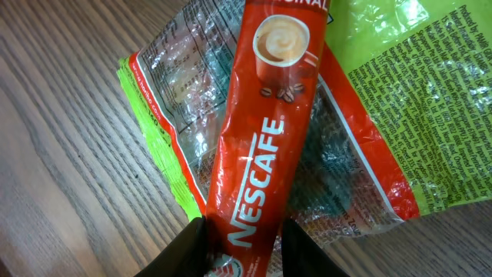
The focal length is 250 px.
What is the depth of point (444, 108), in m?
0.081
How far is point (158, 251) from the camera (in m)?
0.149
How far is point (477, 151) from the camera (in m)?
0.079
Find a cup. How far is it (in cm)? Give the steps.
Location: (286, 61)
Opposite edges: (271, 15), (292, 82)
Apparent size = sqrt((292 - 271)^2 + (82 - 15)^2) = 70 px
True size ≈ 2.3 cm
Depth = focal length * true size / apparent size = 250 * 2.3 / 70 = 8.2 cm
